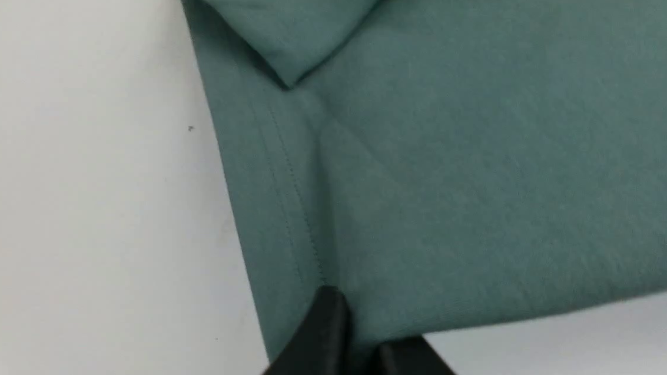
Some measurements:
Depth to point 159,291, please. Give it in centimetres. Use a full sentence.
The camera sees point 159,291 at a depth of 27 centimetres.
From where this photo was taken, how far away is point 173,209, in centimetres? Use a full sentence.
The range from the camera to point 173,209 is 26 centimetres.
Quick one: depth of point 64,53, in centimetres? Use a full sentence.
The z-distance from the camera to point 64,53 is 27 centimetres.
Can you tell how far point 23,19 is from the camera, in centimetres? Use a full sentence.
Point 23,19 lies at roughly 27 centimetres from the camera.
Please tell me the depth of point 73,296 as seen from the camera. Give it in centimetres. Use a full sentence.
From the lens, point 73,296 is about 31 centimetres away.
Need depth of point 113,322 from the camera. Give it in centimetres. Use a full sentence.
In camera coordinates, point 113,322 has a depth of 29 centimetres.
